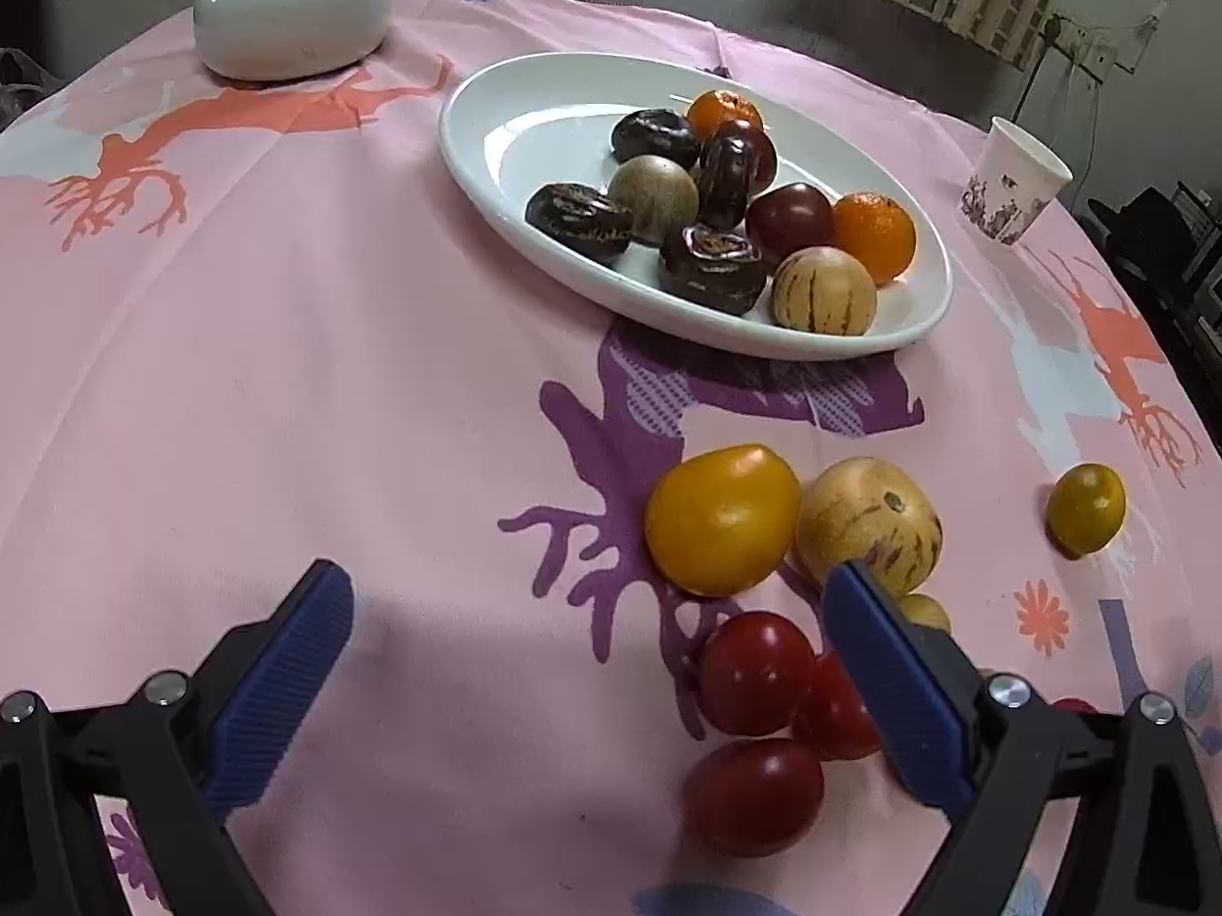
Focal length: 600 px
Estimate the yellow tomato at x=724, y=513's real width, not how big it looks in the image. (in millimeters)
The yellow tomato at x=724, y=513: about 41 millimeters.

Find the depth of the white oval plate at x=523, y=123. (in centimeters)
It's roughly 28.8 centimeters from the lens.

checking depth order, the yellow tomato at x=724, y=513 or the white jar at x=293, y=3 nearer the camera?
the yellow tomato

